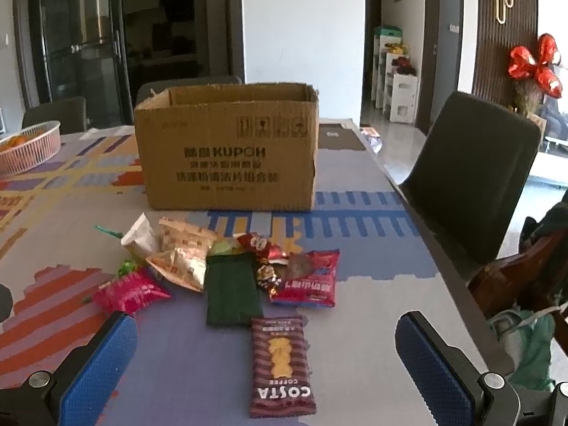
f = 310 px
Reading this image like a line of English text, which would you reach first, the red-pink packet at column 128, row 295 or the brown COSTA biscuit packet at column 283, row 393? the red-pink packet
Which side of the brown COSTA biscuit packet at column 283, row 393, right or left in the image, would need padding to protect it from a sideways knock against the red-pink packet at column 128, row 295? left
